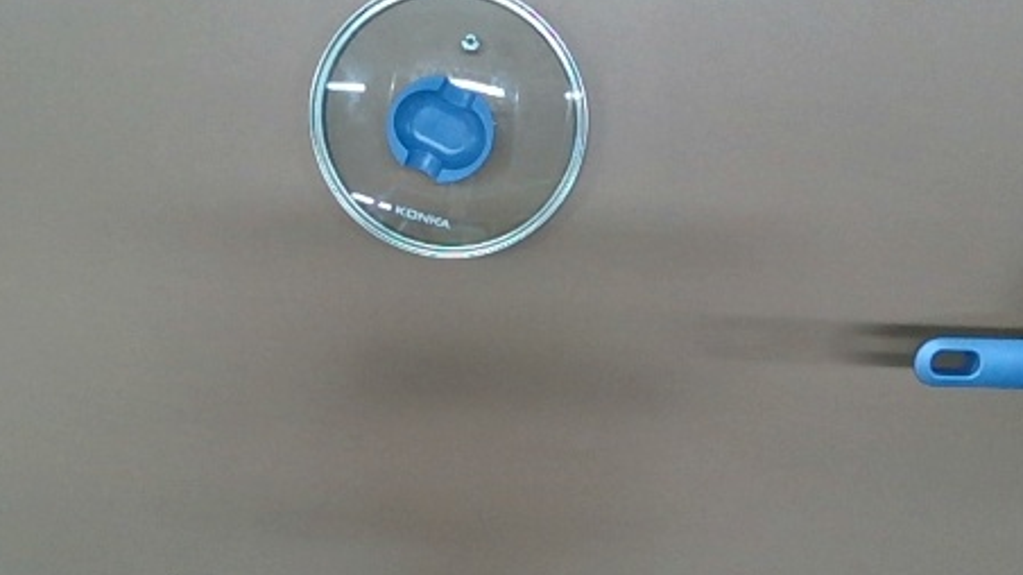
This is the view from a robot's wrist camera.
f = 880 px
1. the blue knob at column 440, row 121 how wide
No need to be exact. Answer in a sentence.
The blue knob at column 440, row 121 has a width of 7 centimeters.
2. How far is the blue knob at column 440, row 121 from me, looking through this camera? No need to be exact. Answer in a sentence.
Measured from the camera, the blue knob at column 440, row 121 is 52 centimeters away.
